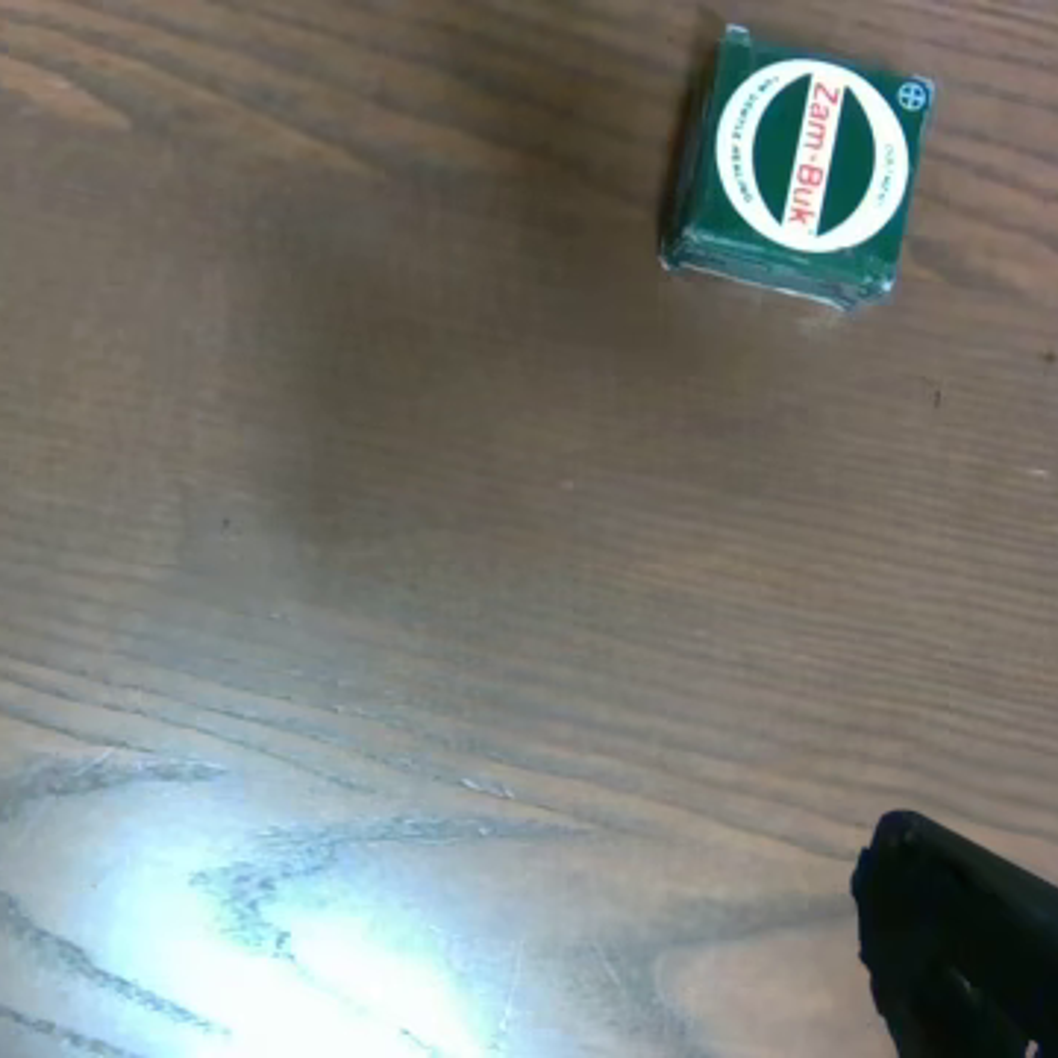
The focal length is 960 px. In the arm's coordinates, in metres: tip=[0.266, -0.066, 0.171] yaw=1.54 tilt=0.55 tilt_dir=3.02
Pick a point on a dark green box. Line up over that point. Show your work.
Dark green box: at (800, 171)
Spot straight below the gripper: (353, 704)
Gap right in the picture: about 0.123 m
Gap up in the picture: about 0.151 m
Picture right, in the arm's axes = (cos(yaw), sin(yaw)) = (cos(1.54), sin(1.54)) = (0.031, 1.000)
Picture up, in the arm's axes = (-sin(yaw), cos(yaw)) = (-1.000, 0.031)
Move = gap right * picture right + gap up * picture up = 0.123 * (0.031, 1.000) + 0.151 * (-1.000, 0.031) = (-0.147, 0.128) m
Target = tip + move = (0.266, -0.066) + (-0.147, 0.128) = (0.119, 0.062) m
Length of the move = sqrt((-0.147)^2 + 0.128^2) = 0.195 m
Lined up before the move (within 0.02 m)? 0.195 >= 0.02, so no
